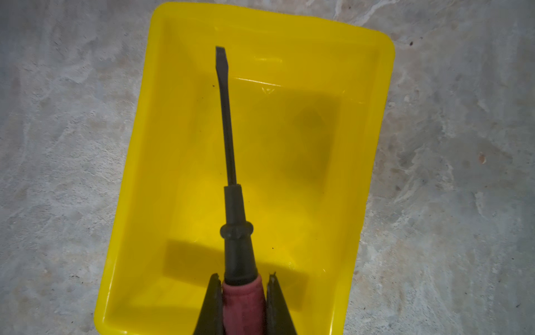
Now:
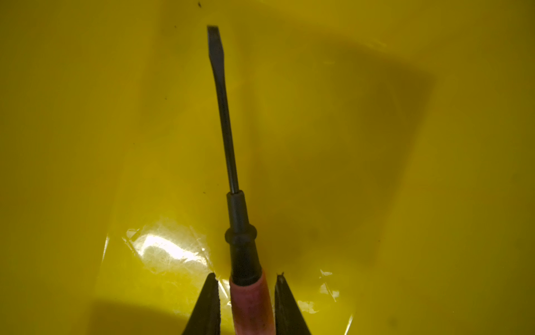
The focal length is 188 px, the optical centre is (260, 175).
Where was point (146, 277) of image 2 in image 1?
[195, 220]
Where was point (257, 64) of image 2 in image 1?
[242, 105]
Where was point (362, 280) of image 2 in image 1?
[316, 214]
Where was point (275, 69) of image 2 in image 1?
[251, 106]
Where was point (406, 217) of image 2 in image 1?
[333, 172]
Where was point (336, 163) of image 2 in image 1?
[289, 147]
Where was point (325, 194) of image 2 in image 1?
[285, 165]
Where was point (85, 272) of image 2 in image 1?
[167, 216]
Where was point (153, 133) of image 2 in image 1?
[197, 144]
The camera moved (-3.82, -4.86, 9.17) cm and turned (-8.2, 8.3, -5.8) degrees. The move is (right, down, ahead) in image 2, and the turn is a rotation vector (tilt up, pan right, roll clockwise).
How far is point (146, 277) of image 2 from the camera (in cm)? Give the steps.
Same point in image 1: (195, 220)
Lens distortion: small, but non-square pixels can throw off triangulation
Estimated depth: about 11.3 cm
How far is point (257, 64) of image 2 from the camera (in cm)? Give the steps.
Same point in image 1: (242, 105)
Lens distortion: small, but non-square pixels can throw off triangulation
Estimated depth: about 9.9 cm
